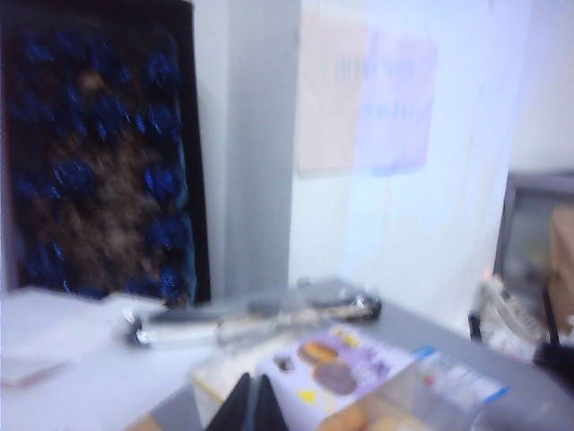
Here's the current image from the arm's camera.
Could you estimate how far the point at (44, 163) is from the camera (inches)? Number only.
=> 18.0
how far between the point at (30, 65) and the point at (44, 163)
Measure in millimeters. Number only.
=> 112
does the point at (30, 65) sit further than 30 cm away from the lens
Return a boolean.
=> True
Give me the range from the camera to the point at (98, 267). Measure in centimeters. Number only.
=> 47.2
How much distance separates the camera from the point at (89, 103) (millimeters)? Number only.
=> 493
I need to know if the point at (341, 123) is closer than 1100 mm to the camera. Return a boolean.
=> True
